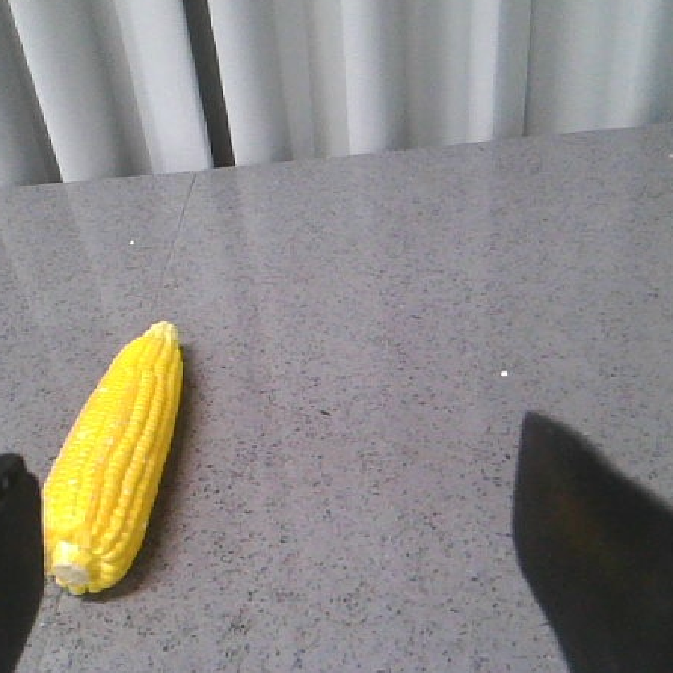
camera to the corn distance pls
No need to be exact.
35 cm, roughly.
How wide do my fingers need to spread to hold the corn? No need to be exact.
I'd estimate 5 cm.
